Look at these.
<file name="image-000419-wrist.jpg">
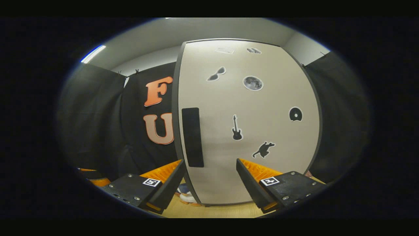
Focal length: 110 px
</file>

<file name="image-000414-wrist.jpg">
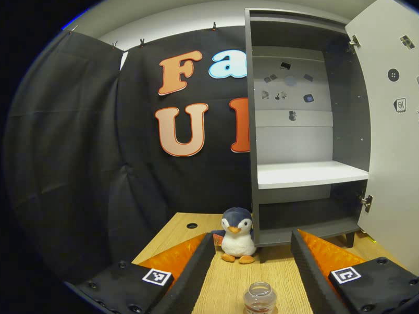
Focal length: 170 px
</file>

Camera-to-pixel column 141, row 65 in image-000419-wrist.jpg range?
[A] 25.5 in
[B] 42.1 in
B
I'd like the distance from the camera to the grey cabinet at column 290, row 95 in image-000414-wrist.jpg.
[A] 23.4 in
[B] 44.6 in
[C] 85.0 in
A
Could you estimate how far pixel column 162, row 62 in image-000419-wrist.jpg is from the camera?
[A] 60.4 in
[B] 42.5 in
B
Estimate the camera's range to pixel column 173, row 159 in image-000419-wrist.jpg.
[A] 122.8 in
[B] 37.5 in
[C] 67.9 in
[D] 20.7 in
B
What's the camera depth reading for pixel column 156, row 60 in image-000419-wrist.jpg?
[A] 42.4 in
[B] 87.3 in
A
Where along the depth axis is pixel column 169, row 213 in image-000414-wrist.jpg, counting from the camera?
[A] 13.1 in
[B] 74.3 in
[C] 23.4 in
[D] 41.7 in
D
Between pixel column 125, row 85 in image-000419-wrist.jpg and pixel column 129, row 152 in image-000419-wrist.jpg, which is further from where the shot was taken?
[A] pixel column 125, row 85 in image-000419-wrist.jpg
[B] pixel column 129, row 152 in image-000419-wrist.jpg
A
